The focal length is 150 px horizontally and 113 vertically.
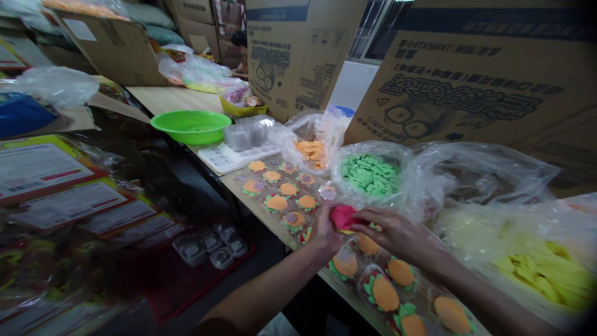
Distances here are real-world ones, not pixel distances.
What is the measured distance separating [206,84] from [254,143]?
1214 millimetres

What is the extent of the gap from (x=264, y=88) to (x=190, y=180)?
1.138m

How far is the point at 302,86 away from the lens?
66.0 centimetres

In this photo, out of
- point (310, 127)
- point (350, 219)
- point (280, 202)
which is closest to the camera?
point (350, 219)

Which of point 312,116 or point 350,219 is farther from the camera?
point 312,116

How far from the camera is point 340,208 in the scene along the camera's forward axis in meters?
0.315

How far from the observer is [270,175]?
1.712ft

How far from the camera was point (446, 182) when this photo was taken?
46.5cm

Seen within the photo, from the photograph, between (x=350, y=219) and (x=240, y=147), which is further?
(x=240, y=147)

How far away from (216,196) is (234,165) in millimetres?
757

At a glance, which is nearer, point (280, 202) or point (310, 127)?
point (280, 202)

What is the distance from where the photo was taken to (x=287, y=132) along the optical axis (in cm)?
68.9

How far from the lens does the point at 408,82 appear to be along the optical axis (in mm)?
453

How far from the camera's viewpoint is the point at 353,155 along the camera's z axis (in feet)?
2.157

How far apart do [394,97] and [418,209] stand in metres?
0.492

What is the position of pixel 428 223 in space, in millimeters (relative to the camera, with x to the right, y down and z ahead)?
(469, 252, 502)

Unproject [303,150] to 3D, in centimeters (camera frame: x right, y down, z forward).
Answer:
(5.6, -10.9, 71.3)

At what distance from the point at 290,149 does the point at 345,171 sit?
0.252 meters

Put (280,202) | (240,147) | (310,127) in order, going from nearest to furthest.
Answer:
1. (280,202)
2. (240,147)
3. (310,127)

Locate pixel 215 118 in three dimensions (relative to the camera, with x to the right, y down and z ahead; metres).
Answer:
(-0.361, -0.313, 0.693)

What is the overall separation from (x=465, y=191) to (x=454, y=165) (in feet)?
0.392

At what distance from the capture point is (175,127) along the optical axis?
69.4 cm

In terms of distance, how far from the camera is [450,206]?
1.596 feet
